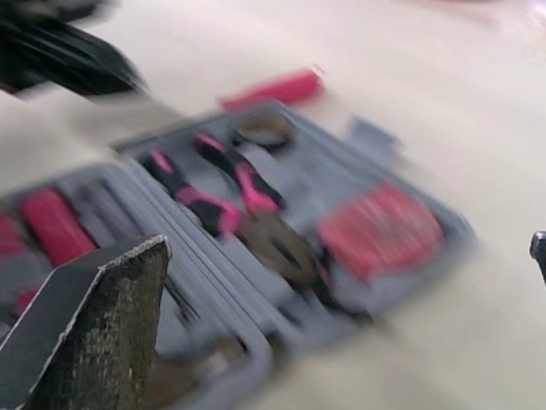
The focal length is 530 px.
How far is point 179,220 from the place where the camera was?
294 millimetres

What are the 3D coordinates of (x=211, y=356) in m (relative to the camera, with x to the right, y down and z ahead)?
(-0.026, 0.063, 0.223)

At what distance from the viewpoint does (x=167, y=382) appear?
8.22 inches

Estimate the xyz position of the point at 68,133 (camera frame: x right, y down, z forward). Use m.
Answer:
(-0.157, -0.055, 0.420)

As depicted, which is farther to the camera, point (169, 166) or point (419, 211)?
point (169, 166)

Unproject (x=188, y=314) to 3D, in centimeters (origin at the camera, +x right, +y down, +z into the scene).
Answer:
(-3.8, 4.9, 24.3)

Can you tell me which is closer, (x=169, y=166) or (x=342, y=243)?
(x=342, y=243)

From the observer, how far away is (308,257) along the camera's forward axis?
0.876 ft

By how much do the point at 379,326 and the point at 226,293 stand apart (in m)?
0.074

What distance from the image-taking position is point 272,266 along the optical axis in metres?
0.262

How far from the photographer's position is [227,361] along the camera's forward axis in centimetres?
22.0

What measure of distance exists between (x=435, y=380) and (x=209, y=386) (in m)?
0.096

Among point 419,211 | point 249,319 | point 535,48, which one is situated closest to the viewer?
point 249,319

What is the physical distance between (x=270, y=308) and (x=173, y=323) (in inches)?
1.74

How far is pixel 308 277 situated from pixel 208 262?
0.051 m

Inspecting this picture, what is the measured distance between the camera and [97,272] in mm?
73

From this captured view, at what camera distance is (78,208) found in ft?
1.037

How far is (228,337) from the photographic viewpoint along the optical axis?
230mm

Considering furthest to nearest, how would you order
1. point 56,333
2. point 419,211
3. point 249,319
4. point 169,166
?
point 169,166, point 419,211, point 249,319, point 56,333

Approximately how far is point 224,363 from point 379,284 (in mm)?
83

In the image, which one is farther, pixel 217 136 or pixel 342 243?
pixel 217 136

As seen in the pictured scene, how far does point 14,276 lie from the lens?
0.874 ft

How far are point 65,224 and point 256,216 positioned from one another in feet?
0.337
